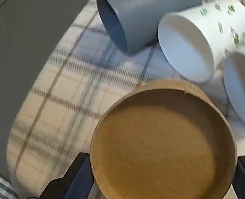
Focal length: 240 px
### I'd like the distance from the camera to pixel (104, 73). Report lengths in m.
roughly 0.254 m

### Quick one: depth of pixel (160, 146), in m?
roughly 0.113 m

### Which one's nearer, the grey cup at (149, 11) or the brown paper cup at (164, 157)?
the brown paper cup

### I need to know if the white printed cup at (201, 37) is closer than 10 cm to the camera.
nope

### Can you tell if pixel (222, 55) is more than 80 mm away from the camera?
yep

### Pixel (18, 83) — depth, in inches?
roughly 21.1 in

